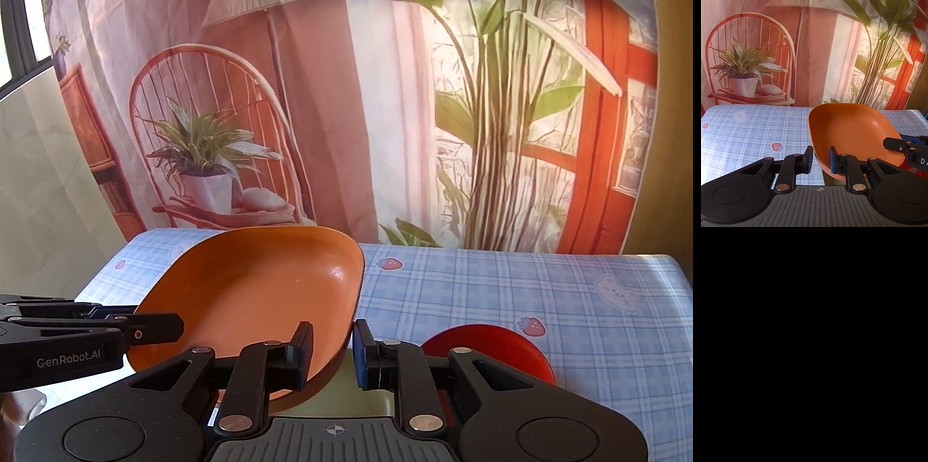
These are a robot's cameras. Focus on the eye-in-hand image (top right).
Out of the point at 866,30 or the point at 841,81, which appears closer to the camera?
the point at 866,30

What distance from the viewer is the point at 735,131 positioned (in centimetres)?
29.8

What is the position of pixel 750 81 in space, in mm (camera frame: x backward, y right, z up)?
(-425, -232, 117)

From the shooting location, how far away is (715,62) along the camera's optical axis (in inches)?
14.32

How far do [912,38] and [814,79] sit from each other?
0.390 metres

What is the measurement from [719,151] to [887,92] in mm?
571

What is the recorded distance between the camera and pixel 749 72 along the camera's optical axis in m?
0.403

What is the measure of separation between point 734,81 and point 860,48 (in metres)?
0.462

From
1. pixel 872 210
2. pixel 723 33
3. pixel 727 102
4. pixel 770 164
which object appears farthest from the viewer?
pixel 727 102

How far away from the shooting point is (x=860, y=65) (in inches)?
15.57

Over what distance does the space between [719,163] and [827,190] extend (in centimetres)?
28.5

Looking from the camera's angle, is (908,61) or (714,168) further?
(908,61)

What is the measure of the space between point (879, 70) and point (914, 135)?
0.832 feet

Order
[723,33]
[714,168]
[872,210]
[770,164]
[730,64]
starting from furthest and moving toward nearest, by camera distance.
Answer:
[730,64]
[723,33]
[714,168]
[770,164]
[872,210]

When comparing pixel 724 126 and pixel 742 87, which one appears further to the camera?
pixel 742 87

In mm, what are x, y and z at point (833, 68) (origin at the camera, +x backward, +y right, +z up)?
(-408, 59, 147)

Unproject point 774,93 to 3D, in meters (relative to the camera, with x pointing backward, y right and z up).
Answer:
(-0.470, -0.149, 0.073)

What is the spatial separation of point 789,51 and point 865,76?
26.4cm

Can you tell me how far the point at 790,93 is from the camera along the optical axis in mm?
476

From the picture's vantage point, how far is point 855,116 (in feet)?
0.761

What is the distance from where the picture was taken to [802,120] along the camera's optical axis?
359 mm

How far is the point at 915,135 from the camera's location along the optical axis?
1.120ft

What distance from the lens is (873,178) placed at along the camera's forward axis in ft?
0.236
